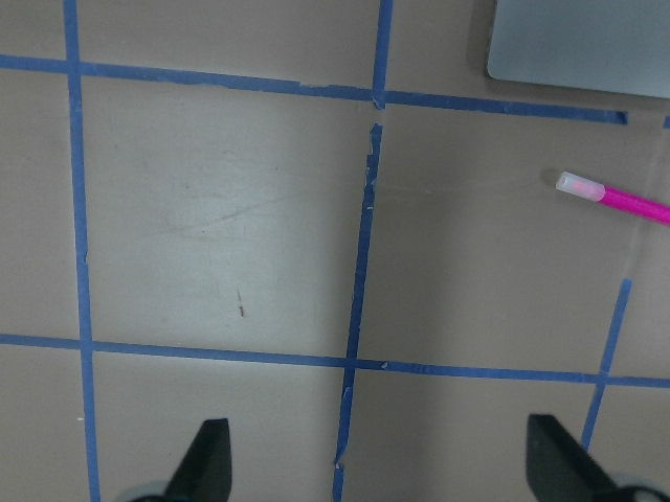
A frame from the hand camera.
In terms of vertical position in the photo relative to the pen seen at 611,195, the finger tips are further down.
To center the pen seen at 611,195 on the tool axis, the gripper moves 21.6 centimetres right and 7.8 centimetres up.
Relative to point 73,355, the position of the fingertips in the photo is lower.
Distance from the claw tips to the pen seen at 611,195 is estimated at 34.7 centimetres.
